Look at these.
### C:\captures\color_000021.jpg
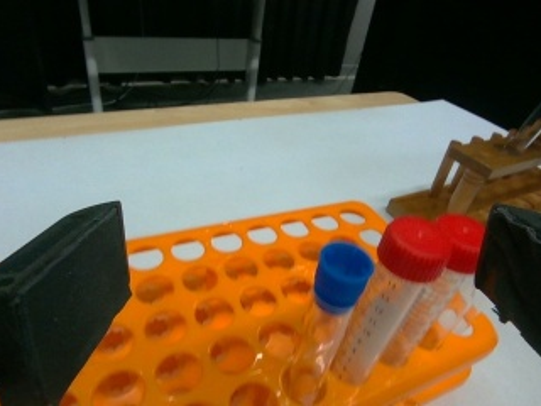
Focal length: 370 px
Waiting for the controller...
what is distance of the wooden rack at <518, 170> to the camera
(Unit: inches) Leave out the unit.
10.7
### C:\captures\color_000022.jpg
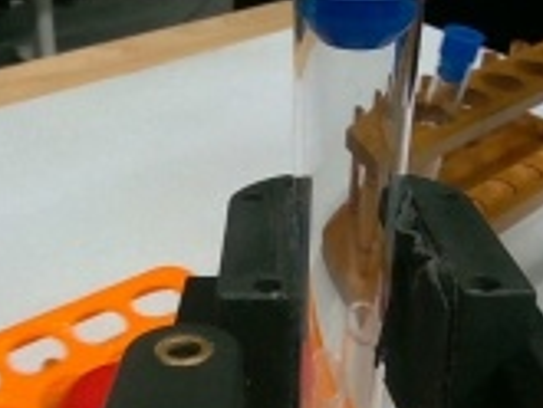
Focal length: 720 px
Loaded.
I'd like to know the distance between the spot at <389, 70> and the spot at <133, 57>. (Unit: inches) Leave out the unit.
21.7
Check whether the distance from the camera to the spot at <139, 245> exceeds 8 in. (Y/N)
Y
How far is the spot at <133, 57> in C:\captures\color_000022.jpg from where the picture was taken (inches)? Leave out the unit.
23.5
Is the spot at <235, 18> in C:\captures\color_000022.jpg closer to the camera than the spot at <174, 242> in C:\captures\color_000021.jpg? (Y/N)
N
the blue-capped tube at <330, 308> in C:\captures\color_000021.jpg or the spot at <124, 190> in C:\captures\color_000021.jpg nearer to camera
blue-capped tube at <330, 308> in C:\captures\color_000021.jpg
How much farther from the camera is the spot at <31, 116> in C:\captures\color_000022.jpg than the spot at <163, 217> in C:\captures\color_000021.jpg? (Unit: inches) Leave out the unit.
6.3
